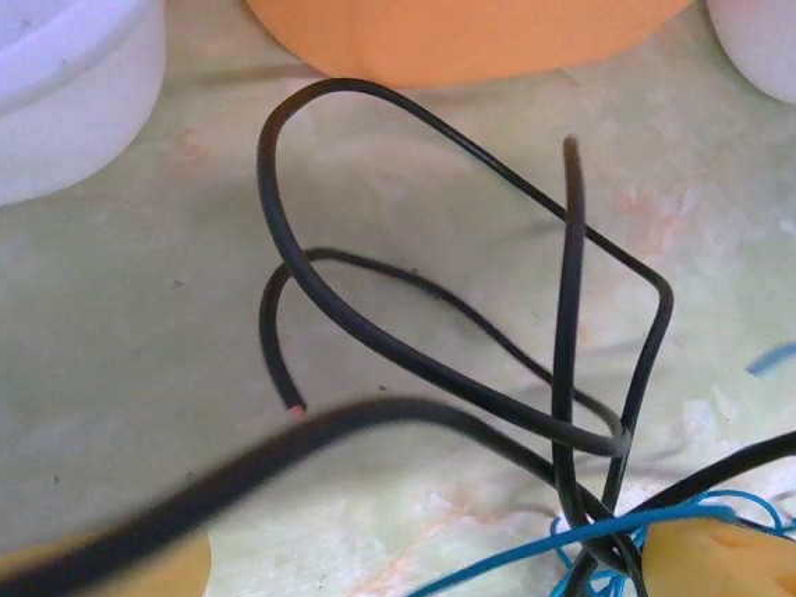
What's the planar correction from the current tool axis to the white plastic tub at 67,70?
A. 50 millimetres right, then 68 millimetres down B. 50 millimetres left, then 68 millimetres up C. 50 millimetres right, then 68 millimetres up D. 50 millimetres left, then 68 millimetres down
B
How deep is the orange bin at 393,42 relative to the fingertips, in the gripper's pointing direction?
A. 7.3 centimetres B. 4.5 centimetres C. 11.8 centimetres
A
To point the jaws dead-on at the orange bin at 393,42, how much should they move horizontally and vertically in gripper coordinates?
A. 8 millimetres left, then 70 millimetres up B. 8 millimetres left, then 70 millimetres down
A
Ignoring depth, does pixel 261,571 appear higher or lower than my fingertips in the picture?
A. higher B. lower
B
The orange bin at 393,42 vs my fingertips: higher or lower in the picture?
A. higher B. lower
A
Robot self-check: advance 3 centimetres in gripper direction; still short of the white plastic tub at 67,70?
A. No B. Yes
A
